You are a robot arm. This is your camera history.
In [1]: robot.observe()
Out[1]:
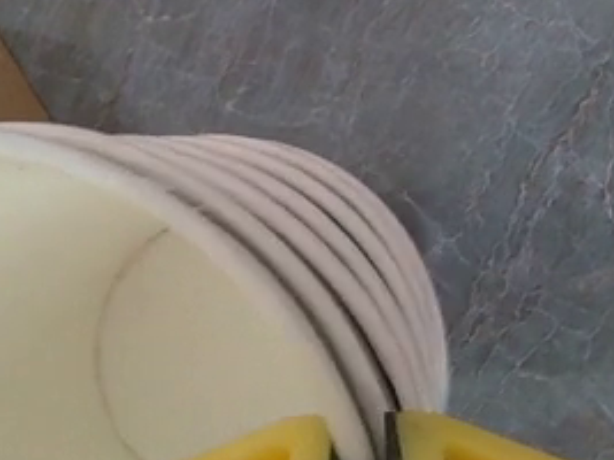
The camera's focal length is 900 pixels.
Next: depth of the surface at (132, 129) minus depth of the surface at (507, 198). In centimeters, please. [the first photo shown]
7.4 cm
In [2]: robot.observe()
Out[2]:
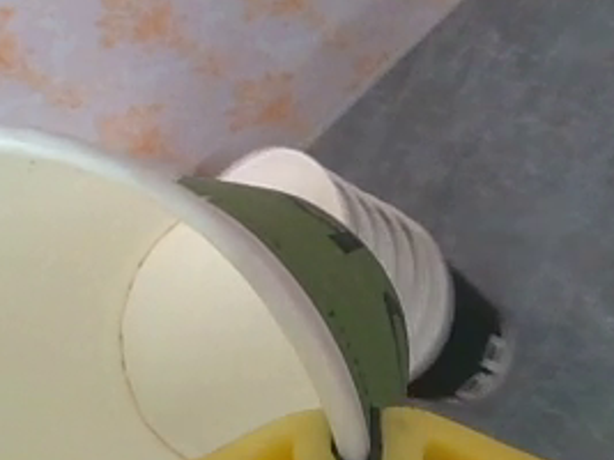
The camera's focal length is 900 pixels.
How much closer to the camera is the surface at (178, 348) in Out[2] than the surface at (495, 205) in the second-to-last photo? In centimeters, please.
11.4 cm
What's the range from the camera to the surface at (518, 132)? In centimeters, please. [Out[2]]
55.0 cm
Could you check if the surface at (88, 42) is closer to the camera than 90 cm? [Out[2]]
yes
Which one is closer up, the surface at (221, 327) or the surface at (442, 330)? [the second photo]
the surface at (221, 327)
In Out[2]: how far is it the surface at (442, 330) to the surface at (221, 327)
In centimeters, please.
26.9 cm
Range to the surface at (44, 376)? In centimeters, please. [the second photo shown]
15.6 cm
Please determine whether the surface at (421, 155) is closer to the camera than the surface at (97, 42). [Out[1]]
yes
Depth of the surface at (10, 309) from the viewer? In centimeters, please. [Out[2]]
14.5 cm
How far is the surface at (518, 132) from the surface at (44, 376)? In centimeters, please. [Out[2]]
44.0 cm
